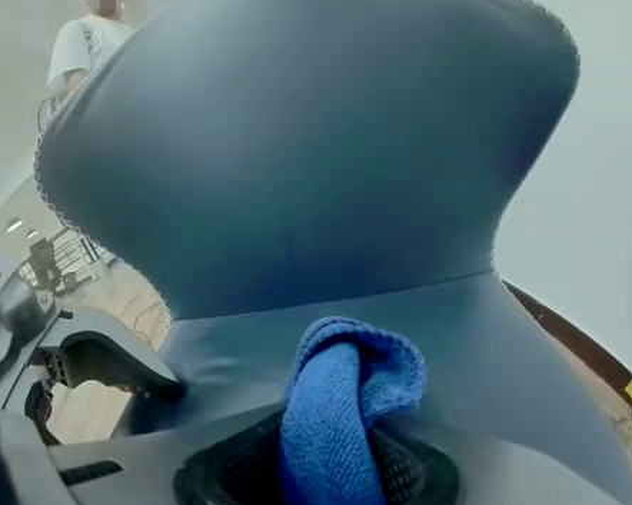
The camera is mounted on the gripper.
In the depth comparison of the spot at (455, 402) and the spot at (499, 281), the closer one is the spot at (455, 402).
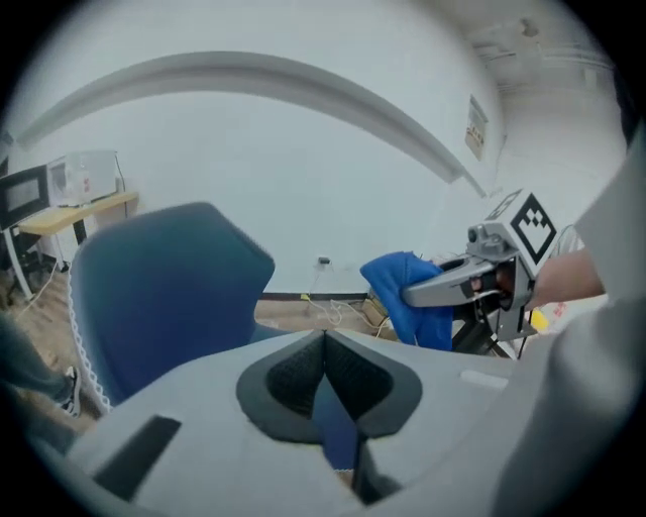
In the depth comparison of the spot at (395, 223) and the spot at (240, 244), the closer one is the spot at (240, 244).
